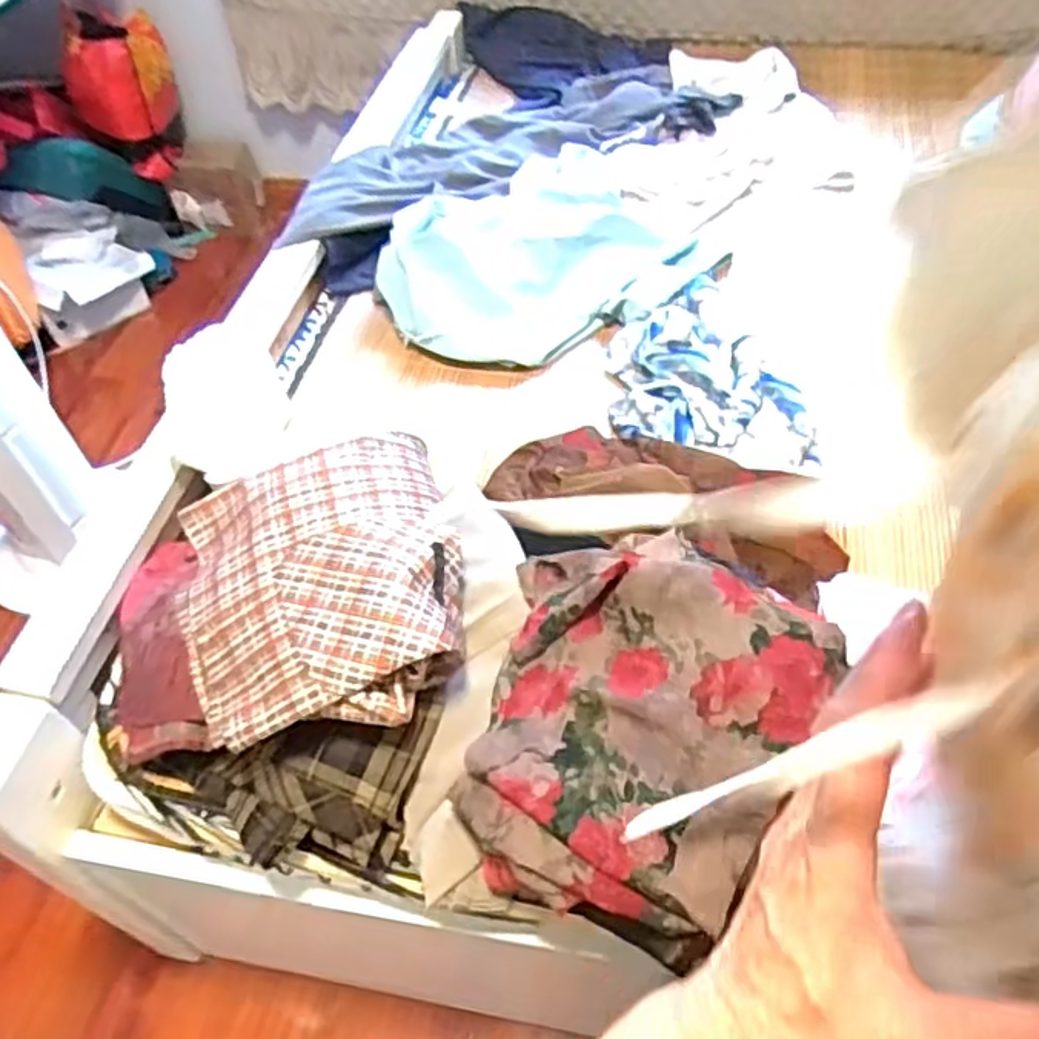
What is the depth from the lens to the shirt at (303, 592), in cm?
73.3
